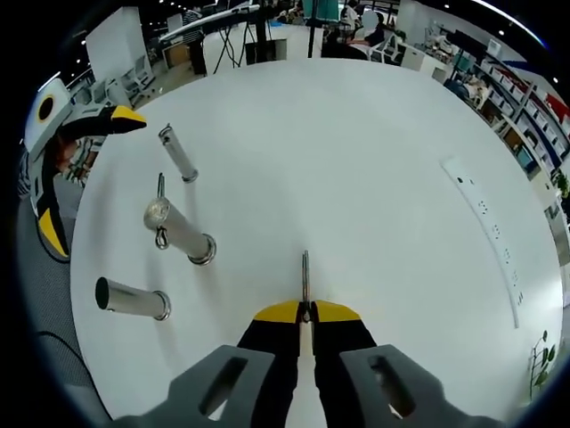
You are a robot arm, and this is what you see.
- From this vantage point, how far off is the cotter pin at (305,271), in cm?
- roughly 13.3 cm
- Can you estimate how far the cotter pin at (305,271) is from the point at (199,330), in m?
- roughly 0.095 m
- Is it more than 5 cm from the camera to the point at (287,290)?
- yes
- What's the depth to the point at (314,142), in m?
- roughly 0.201 m
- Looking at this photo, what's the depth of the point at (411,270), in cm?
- roughly 13.6 cm
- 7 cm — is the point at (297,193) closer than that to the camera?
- no
